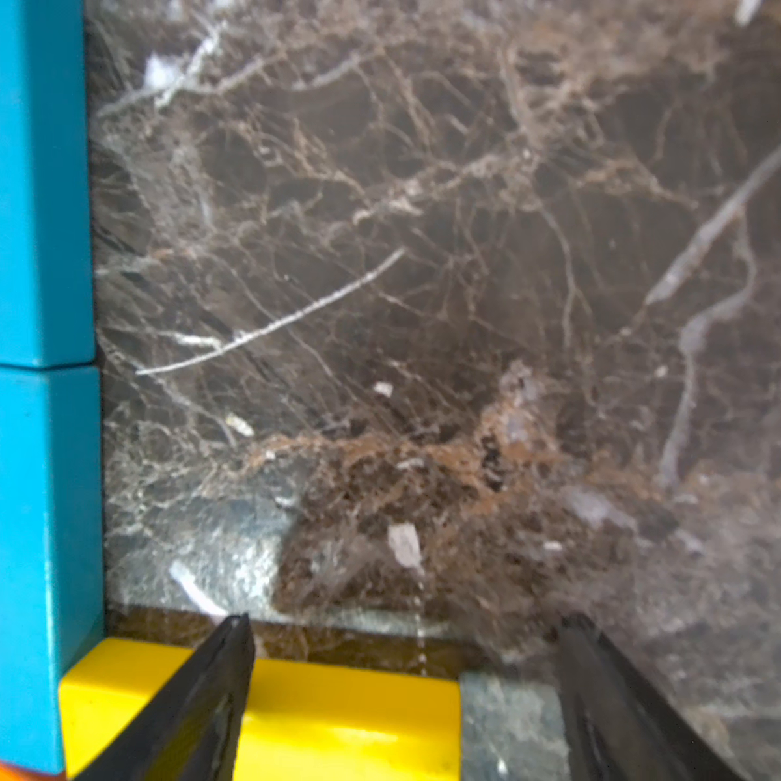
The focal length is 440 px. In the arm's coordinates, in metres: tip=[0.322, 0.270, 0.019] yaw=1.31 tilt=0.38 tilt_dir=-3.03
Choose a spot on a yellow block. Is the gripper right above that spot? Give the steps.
Yellow block: at (323, 716)
Where the gripper would land: (409, 623)
Gap right in the picture ≈ -0.016 m
Gap up in the picture ≈ -0.010 m
Picture right, in the arm's axes = (cos(yaw), sin(yaw)) = (cos(1.31), sin(1.31)) = (0.258, 0.966)
Picture up, in the arm's axes = (-sin(yaw), cos(yaw)) = (-0.966, 0.258)
Move = gap right × picture right + gap up × picture up = -0.016 × (0.258, 0.966) + (-0.010) × (-0.966, 0.258) = (0.006, -0.018) m
Target = tip + move = (0.322, 0.270) + (0.006, -0.018) = (0.328, 0.252) m
Length of the move = √(0.006² + (-0.018)²) = 0.019 m
Lined up (within 0.02 m)? 0.019 < 0.02, so yes
